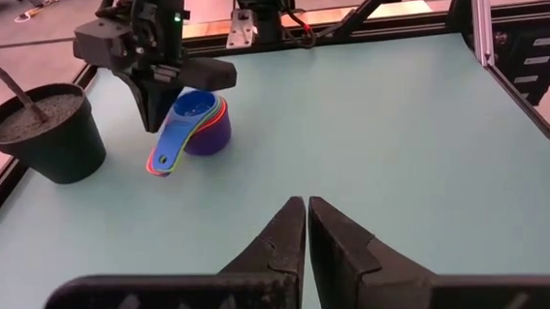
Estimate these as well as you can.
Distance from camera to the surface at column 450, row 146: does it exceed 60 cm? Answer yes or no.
no
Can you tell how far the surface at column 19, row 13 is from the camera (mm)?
approximately 3484 mm
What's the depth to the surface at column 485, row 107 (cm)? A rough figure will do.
approximately 45 cm
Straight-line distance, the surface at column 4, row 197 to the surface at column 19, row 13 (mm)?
approximately 4260 mm
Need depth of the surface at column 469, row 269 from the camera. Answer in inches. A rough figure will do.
approximately 12 in
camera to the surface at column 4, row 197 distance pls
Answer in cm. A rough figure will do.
approximately 42 cm
